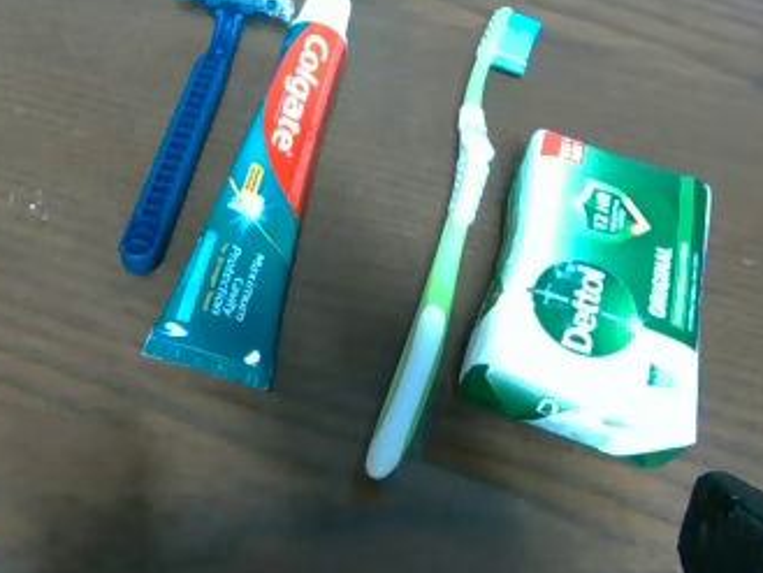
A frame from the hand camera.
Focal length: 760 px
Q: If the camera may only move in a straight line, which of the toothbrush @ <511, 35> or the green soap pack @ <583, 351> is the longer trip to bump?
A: The toothbrush
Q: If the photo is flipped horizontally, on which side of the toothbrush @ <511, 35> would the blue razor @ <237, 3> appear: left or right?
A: Right
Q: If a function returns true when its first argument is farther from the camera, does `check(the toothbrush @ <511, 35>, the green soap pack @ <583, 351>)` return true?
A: Yes
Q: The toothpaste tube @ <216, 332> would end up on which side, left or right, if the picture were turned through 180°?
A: Right
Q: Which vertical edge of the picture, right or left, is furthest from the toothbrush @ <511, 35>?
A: Left
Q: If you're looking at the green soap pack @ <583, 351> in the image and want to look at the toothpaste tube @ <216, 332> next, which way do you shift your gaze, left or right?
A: Left
